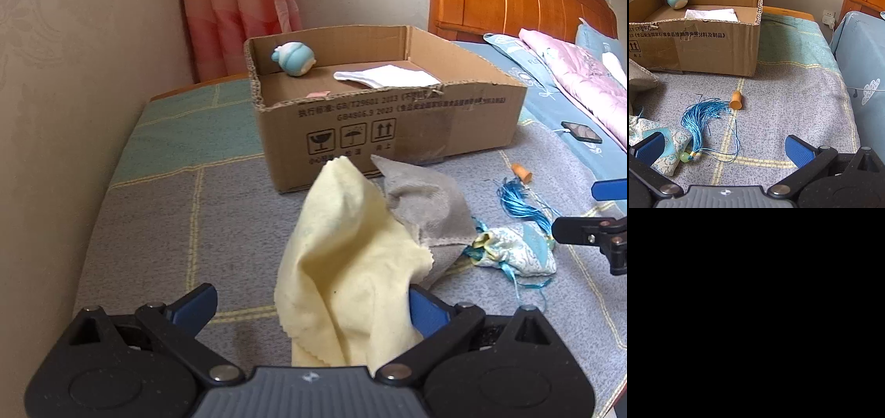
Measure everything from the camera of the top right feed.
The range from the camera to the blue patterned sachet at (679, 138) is 16.6 centimetres.
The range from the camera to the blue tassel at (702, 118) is 19.7 centimetres.
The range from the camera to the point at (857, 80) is 75.4 centimetres.
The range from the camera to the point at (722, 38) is 19.6 centimetres.
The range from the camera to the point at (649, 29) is 18.5 centimetres.
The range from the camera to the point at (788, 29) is 35.0 centimetres.
